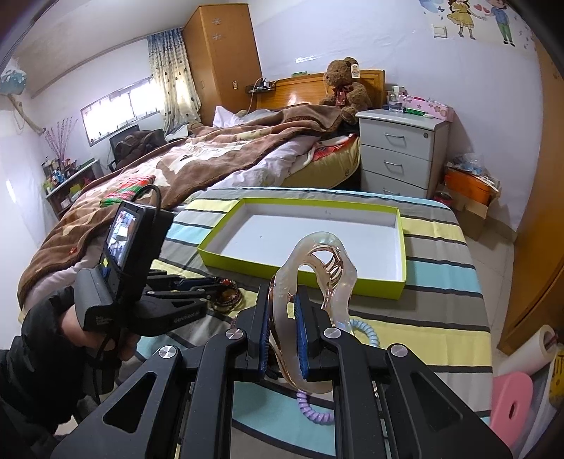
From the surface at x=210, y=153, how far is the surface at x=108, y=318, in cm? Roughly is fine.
112
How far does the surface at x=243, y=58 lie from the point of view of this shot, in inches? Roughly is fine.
67
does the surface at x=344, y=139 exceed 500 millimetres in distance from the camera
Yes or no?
yes
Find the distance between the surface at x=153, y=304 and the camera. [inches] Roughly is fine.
6
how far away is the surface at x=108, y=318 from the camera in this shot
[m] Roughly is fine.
0.12
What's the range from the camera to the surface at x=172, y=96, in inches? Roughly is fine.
81
